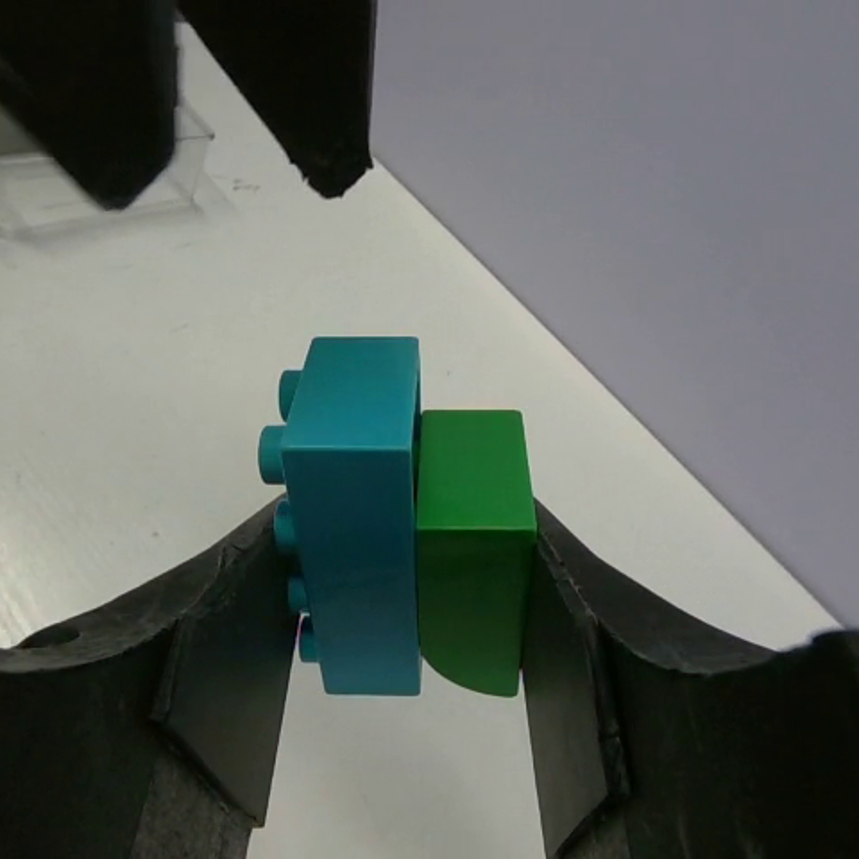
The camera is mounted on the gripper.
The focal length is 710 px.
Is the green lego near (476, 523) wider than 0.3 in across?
yep

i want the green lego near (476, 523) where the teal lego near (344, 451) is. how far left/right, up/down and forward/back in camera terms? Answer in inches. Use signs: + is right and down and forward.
[-0.8, -0.5, -0.4]

